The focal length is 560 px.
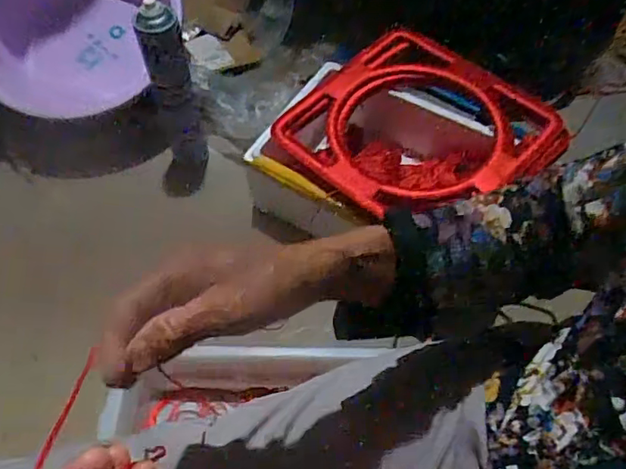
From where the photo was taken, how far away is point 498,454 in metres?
0.400

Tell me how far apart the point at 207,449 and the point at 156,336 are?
0.207m

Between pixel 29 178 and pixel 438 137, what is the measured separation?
0.736 meters

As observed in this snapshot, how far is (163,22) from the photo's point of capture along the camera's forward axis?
0.830m

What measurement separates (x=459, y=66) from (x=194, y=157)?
1.689 feet

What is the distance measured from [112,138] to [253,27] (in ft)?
1.292

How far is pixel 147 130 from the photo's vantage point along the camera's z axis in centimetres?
104.0

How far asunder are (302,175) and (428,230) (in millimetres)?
481

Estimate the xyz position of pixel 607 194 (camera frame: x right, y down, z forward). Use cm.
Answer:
(19.4, -2.6, 36.9)

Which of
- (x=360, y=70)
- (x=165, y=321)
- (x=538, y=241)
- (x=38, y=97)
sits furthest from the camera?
(x=38, y=97)

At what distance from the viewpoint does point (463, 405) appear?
0.446m

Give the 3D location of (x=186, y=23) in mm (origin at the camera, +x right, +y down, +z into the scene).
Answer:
(-266, -445, 1177)

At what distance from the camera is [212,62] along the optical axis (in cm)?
110.9

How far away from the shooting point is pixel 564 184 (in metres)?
0.387

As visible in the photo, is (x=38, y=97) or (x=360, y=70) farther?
(x=38, y=97)

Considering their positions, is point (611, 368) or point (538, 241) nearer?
point (611, 368)

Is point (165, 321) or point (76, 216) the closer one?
point (165, 321)

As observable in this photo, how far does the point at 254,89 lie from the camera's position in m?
1.091

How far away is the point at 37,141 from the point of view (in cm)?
98.9

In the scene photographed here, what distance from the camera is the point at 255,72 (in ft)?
3.654

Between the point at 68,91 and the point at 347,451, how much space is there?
0.936m

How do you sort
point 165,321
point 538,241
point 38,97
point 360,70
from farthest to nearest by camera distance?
point 38,97, point 360,70, point 538,241, point 165,321

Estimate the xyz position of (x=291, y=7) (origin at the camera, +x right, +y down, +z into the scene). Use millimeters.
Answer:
(-45, -469, 1159)
